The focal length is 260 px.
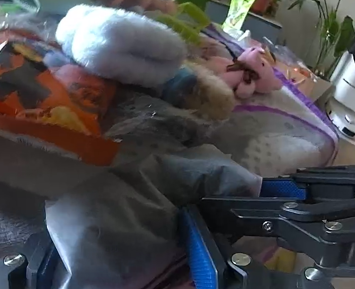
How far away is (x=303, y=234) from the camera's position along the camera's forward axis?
9.2 cm

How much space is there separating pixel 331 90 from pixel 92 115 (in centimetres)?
196.4

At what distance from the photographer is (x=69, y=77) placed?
12.7 centimetres

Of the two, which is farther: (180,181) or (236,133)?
(236,133)

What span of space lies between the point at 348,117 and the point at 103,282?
198.8cm

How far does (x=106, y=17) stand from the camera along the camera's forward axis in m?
0.13

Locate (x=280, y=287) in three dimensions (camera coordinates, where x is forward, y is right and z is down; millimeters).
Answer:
(70, 36, 45)

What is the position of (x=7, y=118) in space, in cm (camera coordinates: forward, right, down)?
(9.1, -7.1, -1.1)

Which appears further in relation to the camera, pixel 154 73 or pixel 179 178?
pixel 154 73

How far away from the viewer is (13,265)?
0.207ft

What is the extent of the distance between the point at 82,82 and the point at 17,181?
0.262ft

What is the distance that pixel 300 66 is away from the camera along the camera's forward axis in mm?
1445

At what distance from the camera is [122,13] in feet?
0.45

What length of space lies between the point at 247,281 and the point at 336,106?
195.7cm

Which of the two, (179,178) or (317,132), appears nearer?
(179,178)

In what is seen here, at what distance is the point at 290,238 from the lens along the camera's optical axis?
9.9cm

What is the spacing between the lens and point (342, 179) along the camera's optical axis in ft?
0.42
